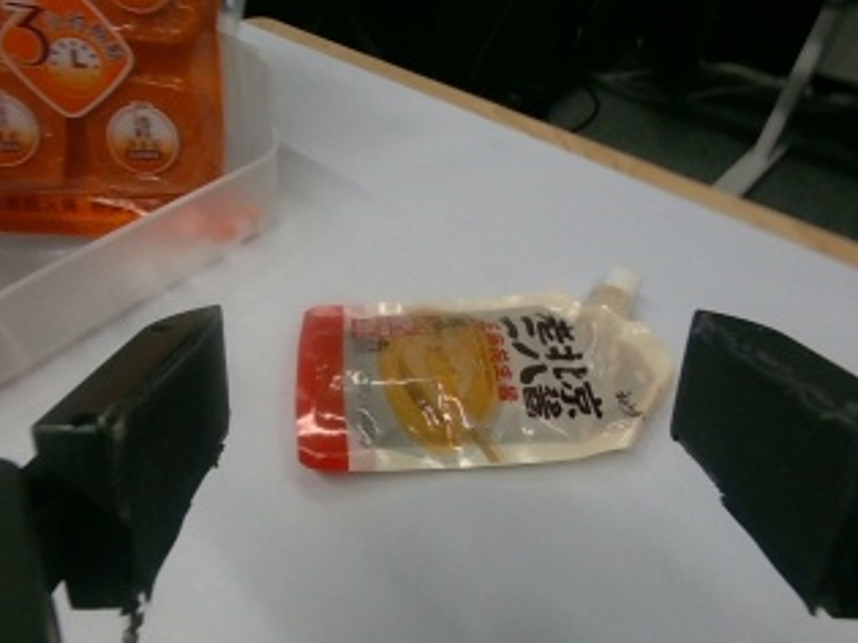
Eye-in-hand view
Tell me the actual length of the packet at [521, 377]. Answer in centimetres. Number only.
16.0
